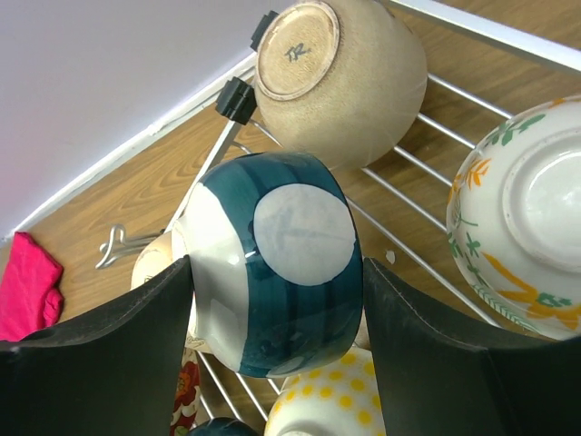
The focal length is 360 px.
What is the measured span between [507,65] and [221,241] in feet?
0.75

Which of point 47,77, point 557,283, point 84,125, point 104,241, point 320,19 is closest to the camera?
point 557,283

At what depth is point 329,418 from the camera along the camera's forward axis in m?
0.19

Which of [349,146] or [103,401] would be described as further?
[349,146]

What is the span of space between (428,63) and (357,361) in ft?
0.73

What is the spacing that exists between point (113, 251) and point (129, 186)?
0.24 m

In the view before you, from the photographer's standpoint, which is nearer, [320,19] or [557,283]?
[557,283]

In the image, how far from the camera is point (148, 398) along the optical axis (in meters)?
0.10

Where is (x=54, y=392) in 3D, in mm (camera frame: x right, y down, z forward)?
(-43, 31, 63)

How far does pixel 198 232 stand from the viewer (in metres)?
0.14

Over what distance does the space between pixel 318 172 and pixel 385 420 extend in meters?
0.10

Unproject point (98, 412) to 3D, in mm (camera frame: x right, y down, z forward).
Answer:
(-42, 42, 77)

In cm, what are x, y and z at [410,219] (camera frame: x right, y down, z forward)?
(8.7, 0.0, 26.4)

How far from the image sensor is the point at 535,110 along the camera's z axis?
6.40 inches

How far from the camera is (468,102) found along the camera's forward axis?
0.25 metres

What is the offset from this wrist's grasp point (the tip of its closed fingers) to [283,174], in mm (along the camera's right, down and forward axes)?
(2, -39, 1)

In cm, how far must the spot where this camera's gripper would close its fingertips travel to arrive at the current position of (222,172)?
4.8

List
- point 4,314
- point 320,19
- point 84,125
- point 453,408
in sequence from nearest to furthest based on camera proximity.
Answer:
point 453,408, point 320,19, point 84,125, point 4,314

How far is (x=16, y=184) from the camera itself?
0.59 metres

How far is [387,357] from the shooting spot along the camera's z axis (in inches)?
4.25

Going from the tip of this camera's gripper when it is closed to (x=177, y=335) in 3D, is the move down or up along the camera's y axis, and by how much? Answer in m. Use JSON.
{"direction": "down", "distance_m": 0.021}

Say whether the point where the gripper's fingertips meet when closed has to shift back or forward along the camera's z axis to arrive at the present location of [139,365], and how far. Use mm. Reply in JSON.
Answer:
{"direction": "back", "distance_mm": 53}

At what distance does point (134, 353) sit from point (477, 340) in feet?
0.27

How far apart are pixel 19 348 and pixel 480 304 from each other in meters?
0.24

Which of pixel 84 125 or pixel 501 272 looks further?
pixel 84 125

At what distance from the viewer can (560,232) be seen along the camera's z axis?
0.432 ft

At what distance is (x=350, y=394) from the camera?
0.636 feet
